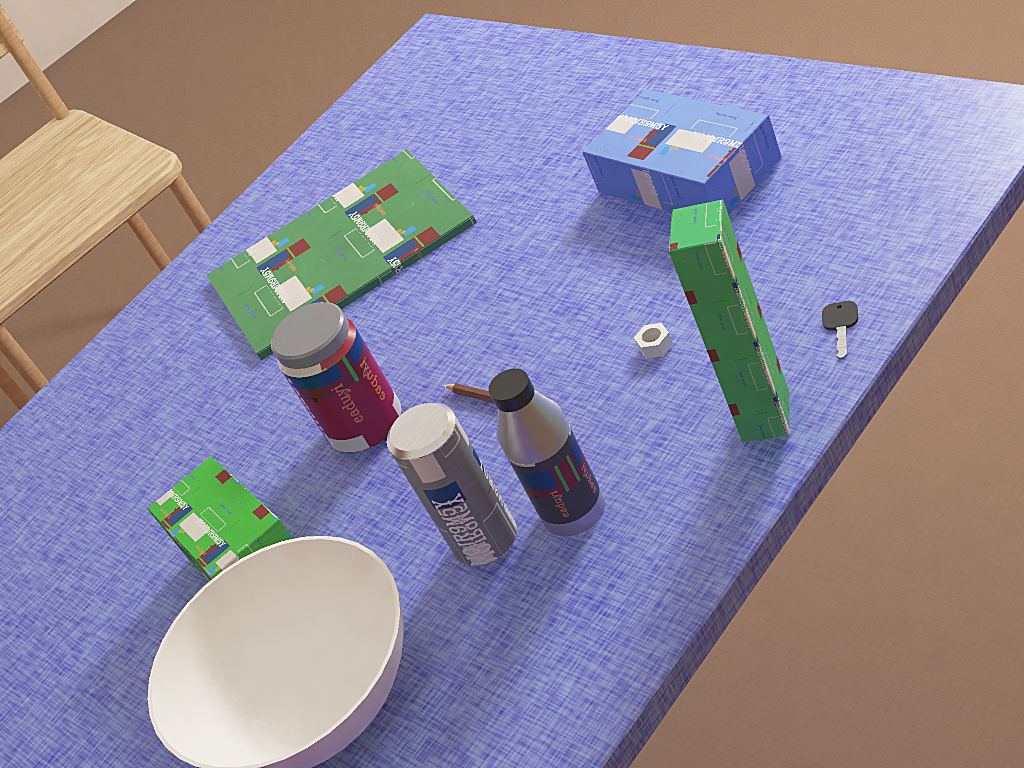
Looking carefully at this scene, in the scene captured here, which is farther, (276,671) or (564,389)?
(564,389)

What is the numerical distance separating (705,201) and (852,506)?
897mm

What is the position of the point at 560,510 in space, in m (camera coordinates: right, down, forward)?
(0.036, 0.093, 1.120)

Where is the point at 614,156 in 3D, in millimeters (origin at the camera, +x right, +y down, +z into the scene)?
(92, -205, 1371)

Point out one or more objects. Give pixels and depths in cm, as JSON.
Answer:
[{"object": "bowl", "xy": [279, 657], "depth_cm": 115.1}, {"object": "box", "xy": [730, 319], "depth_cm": 105.3}]

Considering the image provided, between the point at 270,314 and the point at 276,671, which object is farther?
the point at 270,314

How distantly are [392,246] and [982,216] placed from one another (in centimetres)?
55.3

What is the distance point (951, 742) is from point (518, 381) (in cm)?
99.5

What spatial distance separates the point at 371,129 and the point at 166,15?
259.6cm

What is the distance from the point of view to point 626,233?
1.369 metres

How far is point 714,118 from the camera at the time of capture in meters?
1.356

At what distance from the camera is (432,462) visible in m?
1.069

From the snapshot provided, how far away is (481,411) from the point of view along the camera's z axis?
1273 mm

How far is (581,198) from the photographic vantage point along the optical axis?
1.430m

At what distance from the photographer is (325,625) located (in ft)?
3.777

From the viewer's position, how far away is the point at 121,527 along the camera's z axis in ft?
4.387

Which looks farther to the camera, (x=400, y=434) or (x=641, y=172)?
(x=641, y=172)

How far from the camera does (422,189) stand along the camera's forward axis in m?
1.519
